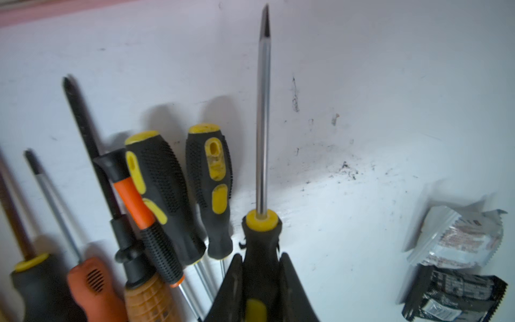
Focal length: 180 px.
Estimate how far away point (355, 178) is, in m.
0.140
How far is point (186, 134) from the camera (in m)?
0.117
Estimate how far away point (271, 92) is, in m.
0.119
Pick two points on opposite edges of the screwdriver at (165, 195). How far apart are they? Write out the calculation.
True size ≈ 12.1 cm
Opposite edges: (139, 133), (208, 295)
Size in the image = √((208 - 139)² + (295 - 133)²) = 176 px
